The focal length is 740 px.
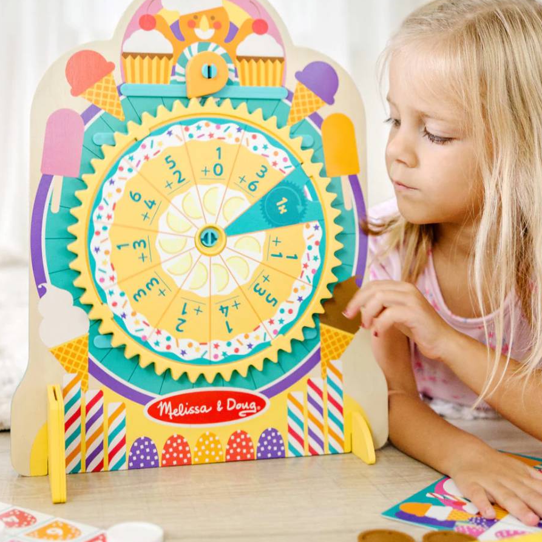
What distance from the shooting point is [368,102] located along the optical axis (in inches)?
112

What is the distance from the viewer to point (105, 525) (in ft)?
2.12

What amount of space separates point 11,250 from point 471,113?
6.68 feet

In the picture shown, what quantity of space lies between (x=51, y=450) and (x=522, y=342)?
2.16ft

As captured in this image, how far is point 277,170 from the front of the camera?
83cm

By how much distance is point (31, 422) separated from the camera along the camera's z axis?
2.48ft

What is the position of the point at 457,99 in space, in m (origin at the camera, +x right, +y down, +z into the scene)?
(0.21, -0.20, 0.84)

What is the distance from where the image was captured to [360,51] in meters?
2.86

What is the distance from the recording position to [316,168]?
0.84 meters

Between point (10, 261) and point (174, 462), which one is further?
point (10, 261)

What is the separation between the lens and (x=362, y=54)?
2.86 m

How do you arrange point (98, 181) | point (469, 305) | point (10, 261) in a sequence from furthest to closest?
point (10, 261) → point (469, 305) → point (98, 181)

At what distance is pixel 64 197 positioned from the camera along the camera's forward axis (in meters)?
0.77

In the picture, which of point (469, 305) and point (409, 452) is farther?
point (469, 305)

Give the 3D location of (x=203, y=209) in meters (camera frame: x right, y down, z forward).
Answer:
(-0.07, -0.07, 0.81)

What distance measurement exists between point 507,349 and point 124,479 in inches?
22.5

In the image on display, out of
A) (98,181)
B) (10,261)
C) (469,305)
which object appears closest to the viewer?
(98,181)

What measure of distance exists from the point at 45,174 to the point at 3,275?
1553mm

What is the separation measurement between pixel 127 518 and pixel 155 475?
0.36 ft

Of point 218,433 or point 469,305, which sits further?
point 469,305

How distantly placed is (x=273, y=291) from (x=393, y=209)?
464mm

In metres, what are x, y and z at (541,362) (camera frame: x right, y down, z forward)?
(0.33, 0.11, 0.91)

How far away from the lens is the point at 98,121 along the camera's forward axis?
780mm
